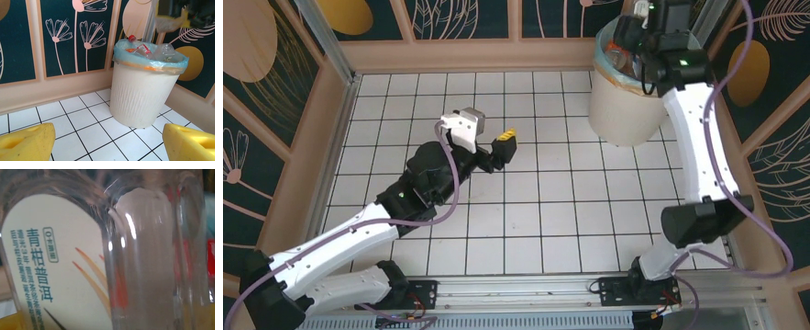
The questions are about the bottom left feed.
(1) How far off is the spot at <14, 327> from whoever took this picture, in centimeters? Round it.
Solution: Approximately 7 cm
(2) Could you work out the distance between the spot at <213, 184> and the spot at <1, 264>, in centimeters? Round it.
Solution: Approximately 58 cm
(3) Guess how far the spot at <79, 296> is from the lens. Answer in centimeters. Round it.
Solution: Approximately 6 cm
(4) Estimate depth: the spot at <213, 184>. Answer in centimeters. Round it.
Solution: Approximately 42 cm
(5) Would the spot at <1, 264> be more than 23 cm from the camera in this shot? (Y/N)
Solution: Y
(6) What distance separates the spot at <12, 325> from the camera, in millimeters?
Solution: Approximately 75 mm
